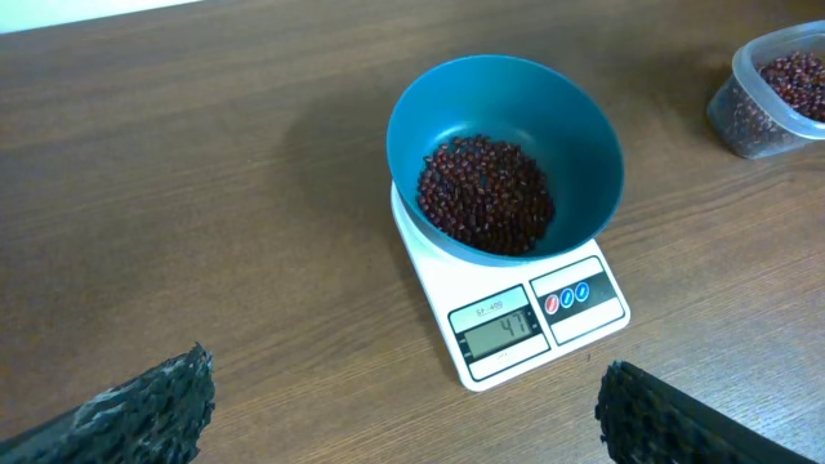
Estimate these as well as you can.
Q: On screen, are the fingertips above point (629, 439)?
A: Yes
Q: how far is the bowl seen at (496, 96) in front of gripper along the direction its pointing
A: About 30 cm
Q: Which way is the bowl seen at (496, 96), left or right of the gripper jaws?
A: Right
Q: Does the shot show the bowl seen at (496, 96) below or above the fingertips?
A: Above
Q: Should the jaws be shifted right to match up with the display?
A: Yes
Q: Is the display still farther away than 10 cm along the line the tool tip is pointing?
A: Yes
